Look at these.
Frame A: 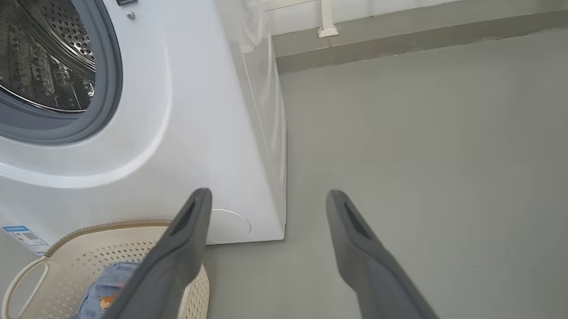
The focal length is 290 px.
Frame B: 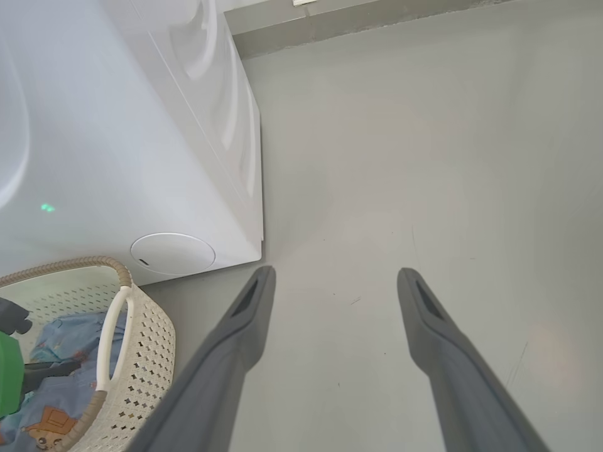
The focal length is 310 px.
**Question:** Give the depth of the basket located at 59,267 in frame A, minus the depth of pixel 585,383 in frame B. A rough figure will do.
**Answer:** 17 cm

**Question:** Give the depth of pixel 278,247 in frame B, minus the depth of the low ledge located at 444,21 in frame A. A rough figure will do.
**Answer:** -49 cm

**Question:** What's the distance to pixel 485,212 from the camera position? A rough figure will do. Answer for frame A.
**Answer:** Approx. 52 cm

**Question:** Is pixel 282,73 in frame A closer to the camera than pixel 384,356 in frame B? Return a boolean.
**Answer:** False

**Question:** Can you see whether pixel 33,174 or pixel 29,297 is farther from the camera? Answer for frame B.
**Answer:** Pixel 29,297

